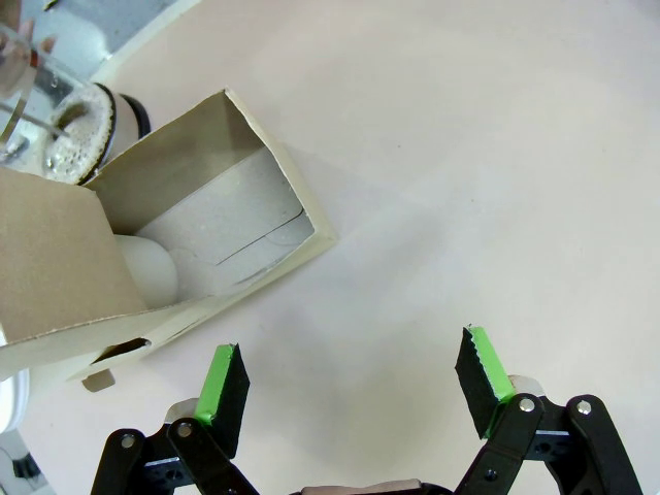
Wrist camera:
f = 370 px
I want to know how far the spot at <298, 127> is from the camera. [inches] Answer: Around 10.0 inches.
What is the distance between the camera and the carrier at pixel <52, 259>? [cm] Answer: Around 11.3 centimeters.
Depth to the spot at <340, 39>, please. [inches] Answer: Around 10.0 inches.
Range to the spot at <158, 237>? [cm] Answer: Around 26.3 centimeters.
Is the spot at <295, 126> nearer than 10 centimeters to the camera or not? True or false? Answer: False.
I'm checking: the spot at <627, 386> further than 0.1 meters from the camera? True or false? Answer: True.
